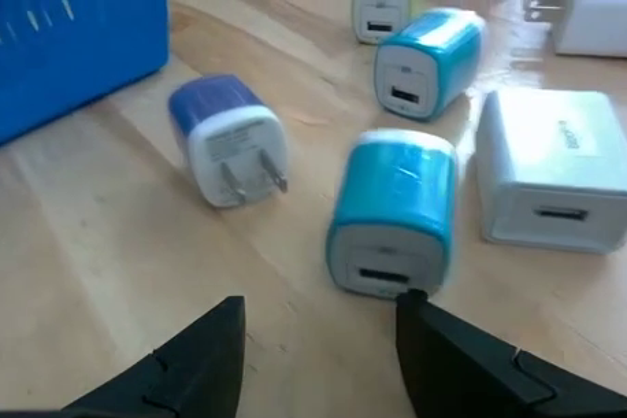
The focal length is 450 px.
nearest pick (the white block at <559, 167>, the blue tray)	The white block.
breadth of the purple-capped charger	30 millimeters.
direct distance the teal charger block at <392, 214>–the purple-capped charger at <227, 140>	56 millimeters.
the purple-capped charger len	45 millimeters.
